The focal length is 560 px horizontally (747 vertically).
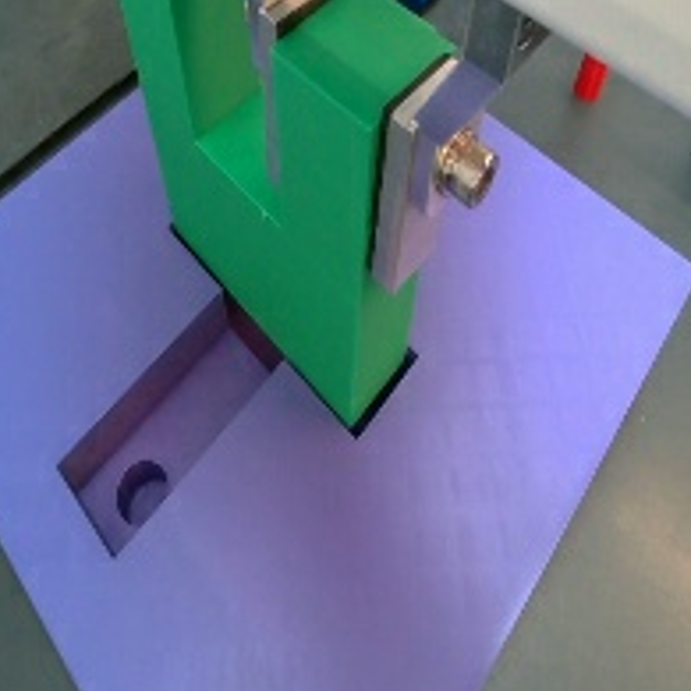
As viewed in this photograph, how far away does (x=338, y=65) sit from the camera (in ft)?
0.40

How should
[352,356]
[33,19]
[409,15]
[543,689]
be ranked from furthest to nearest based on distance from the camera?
[33,19] > [543,689] > [352,356] > [409,15]

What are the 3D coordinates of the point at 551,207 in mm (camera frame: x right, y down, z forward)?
(84, -43, 232)

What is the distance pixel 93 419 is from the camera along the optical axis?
0.19m

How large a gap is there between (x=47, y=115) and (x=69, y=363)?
6.61 inches

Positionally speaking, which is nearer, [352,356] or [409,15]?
[409,15]

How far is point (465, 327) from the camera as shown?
0.21 metres

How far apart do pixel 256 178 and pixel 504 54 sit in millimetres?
91

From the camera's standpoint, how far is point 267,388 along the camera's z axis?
195mm

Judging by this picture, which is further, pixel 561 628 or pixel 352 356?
pixel 561 628

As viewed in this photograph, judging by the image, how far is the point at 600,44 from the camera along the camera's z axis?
6.6cm

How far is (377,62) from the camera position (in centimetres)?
12.4

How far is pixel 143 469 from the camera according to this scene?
0.682 feet

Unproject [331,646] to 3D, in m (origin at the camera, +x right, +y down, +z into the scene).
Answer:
(-0.004, 0.065, 0.163)

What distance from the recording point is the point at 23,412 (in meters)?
0.19

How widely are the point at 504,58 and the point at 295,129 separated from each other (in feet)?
0.17

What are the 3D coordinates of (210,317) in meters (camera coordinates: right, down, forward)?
(-0.053, -0.008, 0.214)

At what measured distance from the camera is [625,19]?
6.3 cm

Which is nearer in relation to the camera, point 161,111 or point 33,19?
point 161,111

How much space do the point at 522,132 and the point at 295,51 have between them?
0.23 m

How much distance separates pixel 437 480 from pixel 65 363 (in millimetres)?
135

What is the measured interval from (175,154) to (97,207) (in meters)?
0.06

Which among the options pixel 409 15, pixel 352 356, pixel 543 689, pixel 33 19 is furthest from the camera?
pixel 33 19
